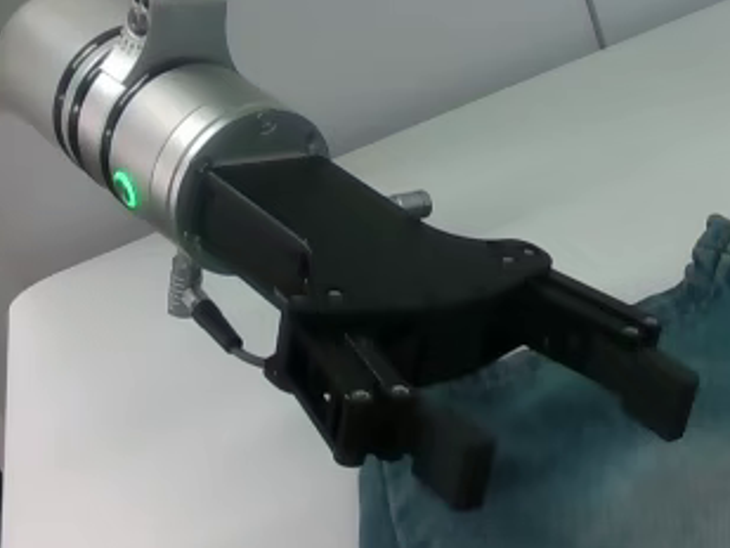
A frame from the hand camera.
In this picture, how far from the camera is point [478, 525]? Tell me briefly. -> Maybe 465 mm.
In this picture, how far from the camera is point [341, 334]? Tell me briefly. -> Maybe 372 mm.
In this picture, how far from the camera is point [549, 119]? Tell me briefly. -> Maybe 809 mm.
